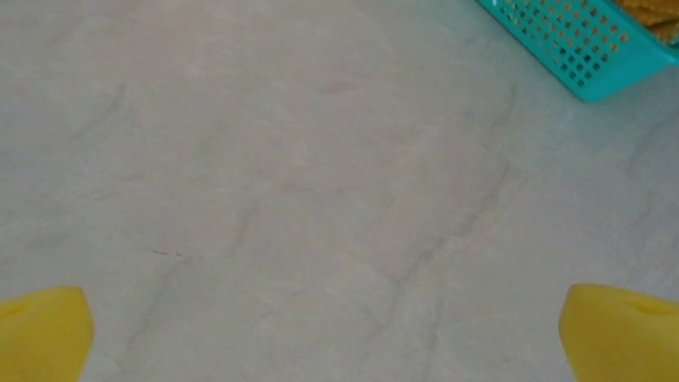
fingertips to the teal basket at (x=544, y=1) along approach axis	370 mm
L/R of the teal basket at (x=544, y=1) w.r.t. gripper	Right
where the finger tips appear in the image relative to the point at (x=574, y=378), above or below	Above
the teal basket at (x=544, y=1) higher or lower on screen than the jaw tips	Higher
